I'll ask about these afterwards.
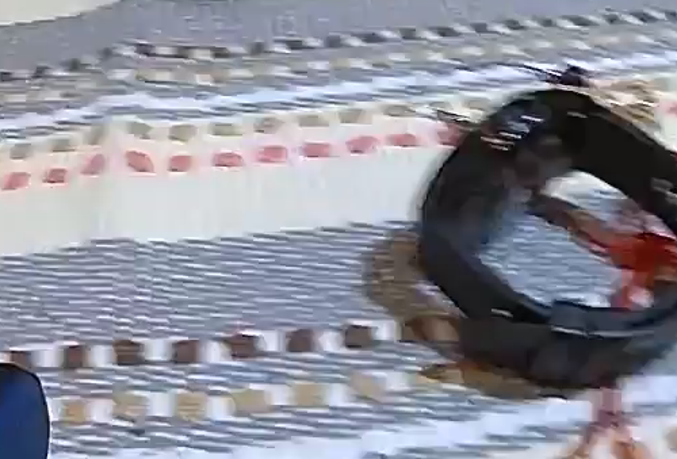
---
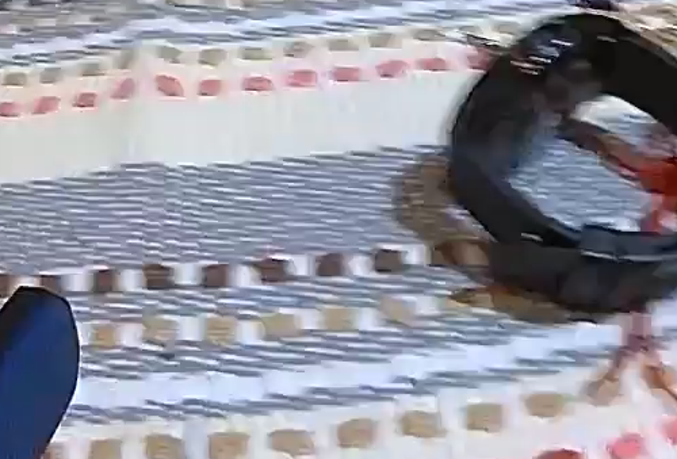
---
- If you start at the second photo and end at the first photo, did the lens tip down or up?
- up
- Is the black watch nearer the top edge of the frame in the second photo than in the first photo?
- yes
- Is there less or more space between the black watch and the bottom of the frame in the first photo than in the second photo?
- less
